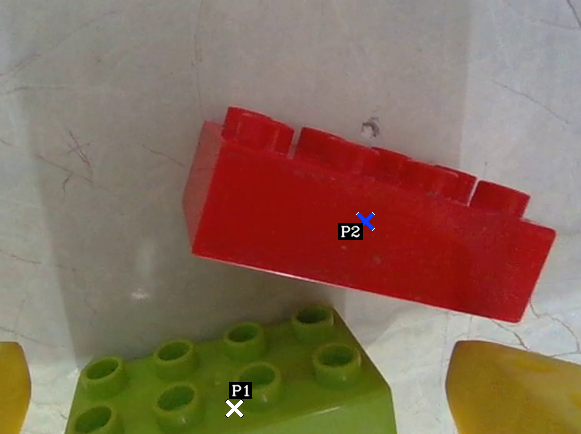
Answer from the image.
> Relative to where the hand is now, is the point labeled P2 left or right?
Right
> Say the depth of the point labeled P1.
9.4 cm
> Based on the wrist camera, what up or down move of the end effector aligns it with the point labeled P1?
Down: 0.8 cm
